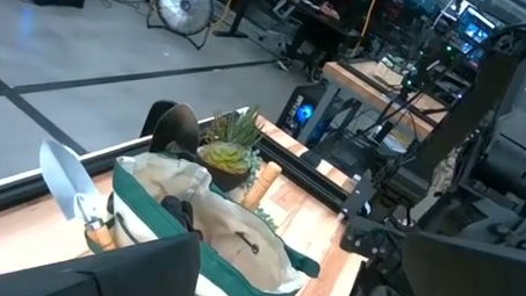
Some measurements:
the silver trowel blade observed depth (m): 0.321
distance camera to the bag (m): 0.378
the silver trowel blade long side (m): 0.076
